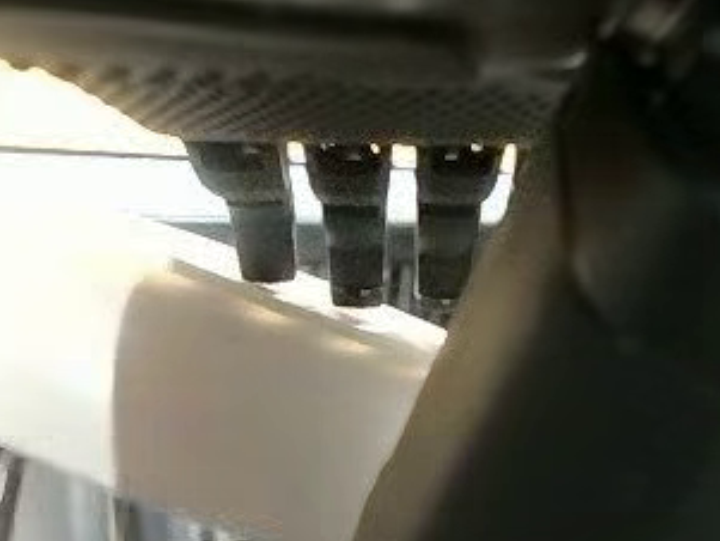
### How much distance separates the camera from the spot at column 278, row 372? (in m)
Approximately 0.124 metres.

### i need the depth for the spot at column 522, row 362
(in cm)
Approximately 5.5 centimetres.

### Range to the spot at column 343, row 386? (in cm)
Approximately 12.5 centimetres.

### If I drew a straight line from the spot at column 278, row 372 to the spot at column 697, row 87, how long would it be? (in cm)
Approximately 8.7 centimetres.

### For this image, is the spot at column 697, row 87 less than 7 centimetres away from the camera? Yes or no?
Yes.

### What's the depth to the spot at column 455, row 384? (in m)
Approximately 0.063 metres.

